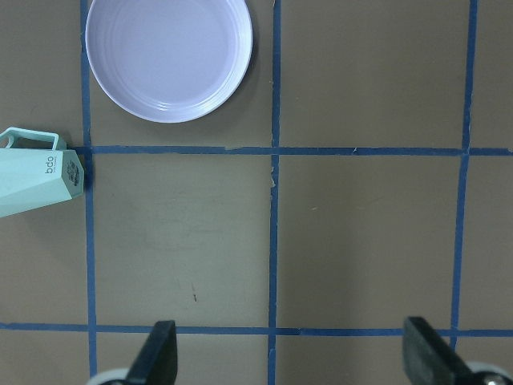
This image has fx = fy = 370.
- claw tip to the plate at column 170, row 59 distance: 39.8 centimetres
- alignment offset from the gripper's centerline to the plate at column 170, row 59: 12.5 centimetres left, 18.9 centimetres up
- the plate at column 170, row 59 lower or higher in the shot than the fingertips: higher
